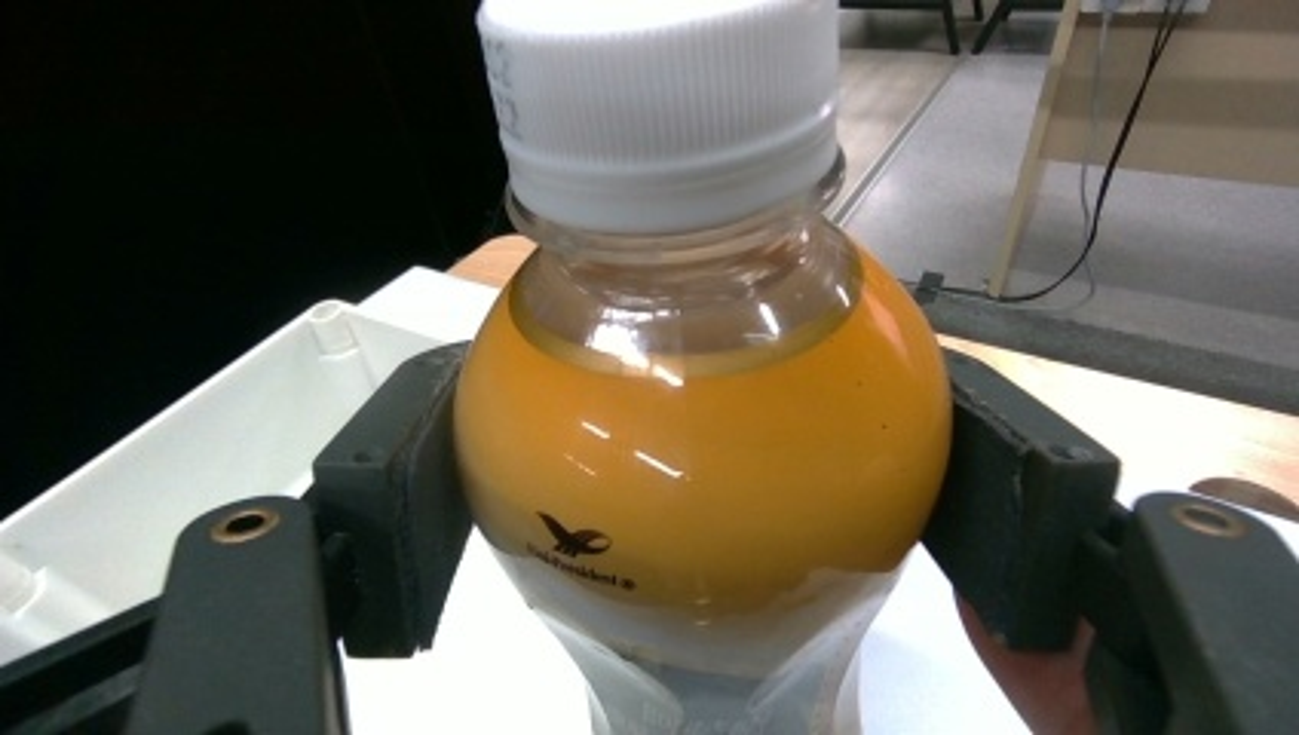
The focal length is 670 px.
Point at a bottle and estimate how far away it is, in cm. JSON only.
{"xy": [706, 402], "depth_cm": 6.6}
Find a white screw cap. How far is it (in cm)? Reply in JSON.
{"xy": [666, 96], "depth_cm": 5.5}
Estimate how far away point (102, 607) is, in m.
0.295
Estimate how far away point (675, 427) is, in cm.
6.5
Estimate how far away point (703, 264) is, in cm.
6.6
